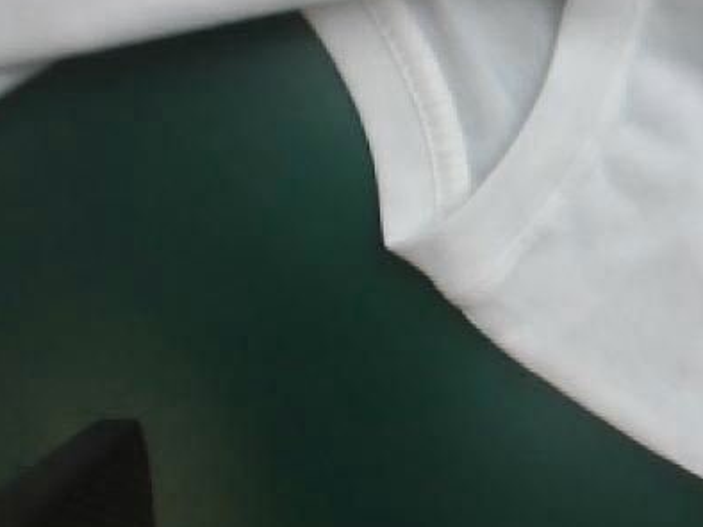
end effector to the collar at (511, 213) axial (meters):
0.126
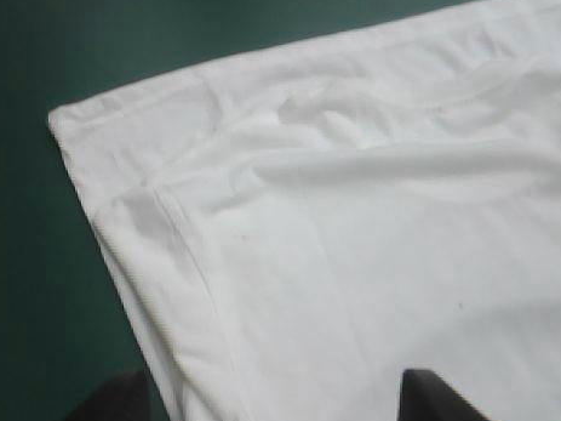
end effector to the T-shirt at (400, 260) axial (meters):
0.290
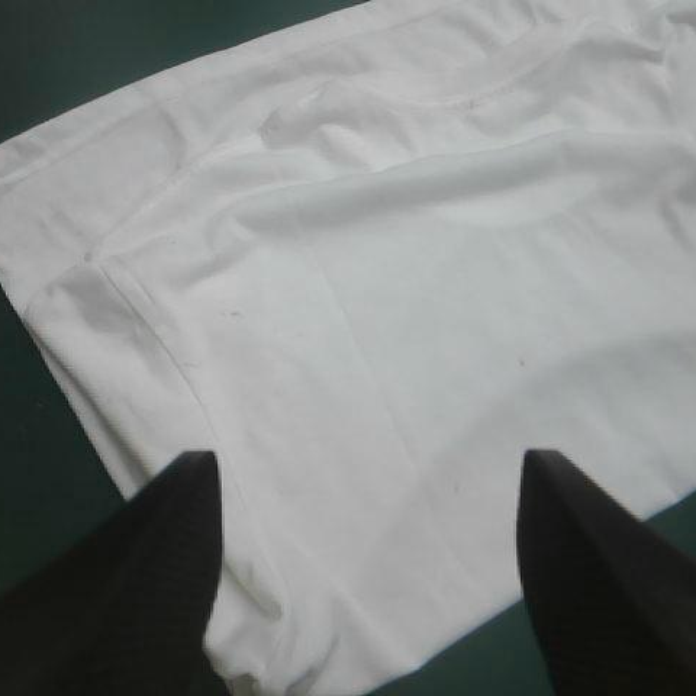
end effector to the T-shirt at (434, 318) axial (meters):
0.264
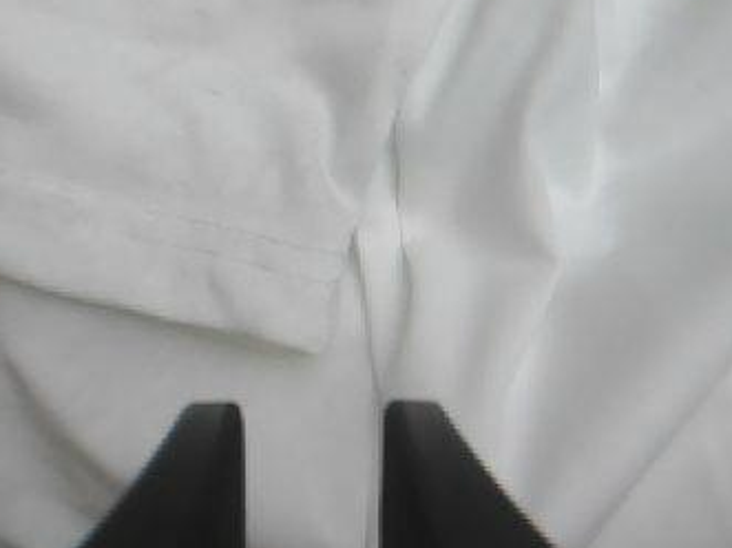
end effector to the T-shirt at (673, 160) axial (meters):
0.125
